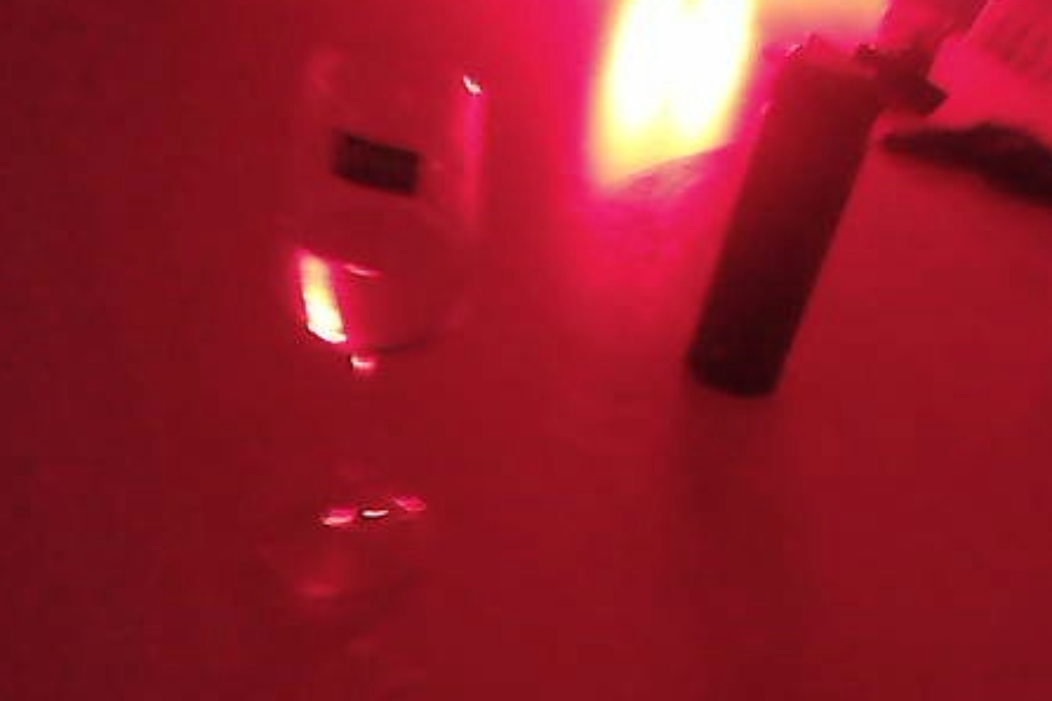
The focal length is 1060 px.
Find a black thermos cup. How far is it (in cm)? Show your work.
Position in the image: (827, 97)
Edge pixels: (724, 390), (842, 52)
Span in the image = sqrt((842 - 724)^2 + (390 - 52)^2) = 358 px
True span: about 21.0 cm
Distance = focal length * true span / span in the image = 1060 * 21.0 / 358 = 62.2 cm
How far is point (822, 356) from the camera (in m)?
0.746
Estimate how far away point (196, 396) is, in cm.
56.0
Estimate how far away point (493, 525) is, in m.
0.535
